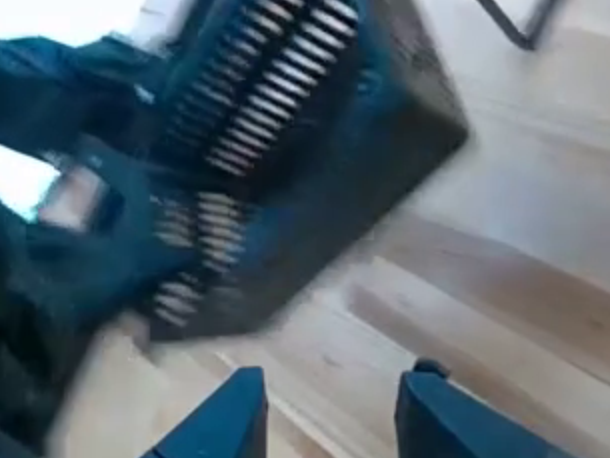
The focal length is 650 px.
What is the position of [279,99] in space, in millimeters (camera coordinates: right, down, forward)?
(-12, -59, 302)

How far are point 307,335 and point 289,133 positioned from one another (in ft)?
0.64

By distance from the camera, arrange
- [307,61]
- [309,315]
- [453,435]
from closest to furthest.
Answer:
[453,435] < [307,61] < [309,315]

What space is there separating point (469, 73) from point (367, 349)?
7.62 inches

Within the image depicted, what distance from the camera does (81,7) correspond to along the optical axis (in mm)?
722

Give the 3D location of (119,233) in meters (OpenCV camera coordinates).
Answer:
(-0.073, 0.002, 0.253)

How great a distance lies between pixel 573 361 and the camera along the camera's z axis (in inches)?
14.11

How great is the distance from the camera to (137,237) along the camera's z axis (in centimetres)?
25.8

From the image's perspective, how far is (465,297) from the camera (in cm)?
40.2

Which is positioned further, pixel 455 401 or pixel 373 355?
pixel 373 355

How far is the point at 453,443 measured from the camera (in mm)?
79

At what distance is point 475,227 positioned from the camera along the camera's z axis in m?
0.41

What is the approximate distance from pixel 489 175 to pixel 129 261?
249 mm

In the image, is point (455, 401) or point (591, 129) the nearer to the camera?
point (455, 401)

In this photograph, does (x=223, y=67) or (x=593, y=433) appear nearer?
(x=223, y=67)

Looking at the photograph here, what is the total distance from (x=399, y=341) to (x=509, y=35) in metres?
0.21

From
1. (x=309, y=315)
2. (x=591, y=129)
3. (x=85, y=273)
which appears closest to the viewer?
(x=85, y=273)

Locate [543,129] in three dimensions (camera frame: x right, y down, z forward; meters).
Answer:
(0.142, -0.059, 0.402)

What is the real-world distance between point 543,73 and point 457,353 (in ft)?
0.59

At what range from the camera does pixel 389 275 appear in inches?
17.15

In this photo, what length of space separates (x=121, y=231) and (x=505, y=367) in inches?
9.43

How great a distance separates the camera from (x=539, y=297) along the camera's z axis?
378 mm

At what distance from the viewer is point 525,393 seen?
36.7cm
